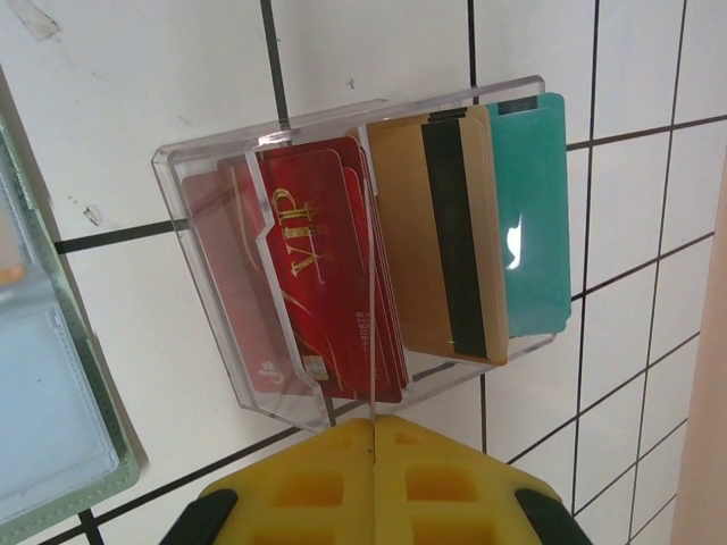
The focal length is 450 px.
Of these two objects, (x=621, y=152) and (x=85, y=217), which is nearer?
(x=85, y=217)

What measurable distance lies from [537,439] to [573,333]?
0.079 metres

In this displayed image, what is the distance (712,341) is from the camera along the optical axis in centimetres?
43.6

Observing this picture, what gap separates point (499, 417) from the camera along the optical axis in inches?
11.12

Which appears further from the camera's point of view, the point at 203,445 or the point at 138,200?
the point at 203,445

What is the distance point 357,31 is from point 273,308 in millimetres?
114

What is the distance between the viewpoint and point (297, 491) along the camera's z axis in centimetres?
7.0

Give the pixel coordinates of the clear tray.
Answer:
[342,124]

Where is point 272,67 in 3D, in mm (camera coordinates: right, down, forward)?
(-33, -76, 162)

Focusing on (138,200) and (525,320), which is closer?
(138,200)

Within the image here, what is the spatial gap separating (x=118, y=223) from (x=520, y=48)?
204 millimetres

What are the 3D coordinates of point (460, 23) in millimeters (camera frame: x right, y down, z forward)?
(44, -115, 202)

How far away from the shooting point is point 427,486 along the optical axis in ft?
0.233

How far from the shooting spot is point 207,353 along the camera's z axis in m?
0.171

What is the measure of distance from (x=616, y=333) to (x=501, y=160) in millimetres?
254

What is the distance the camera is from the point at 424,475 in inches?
2.76

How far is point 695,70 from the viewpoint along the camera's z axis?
32.5 centimetres

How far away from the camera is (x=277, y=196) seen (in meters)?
0.138
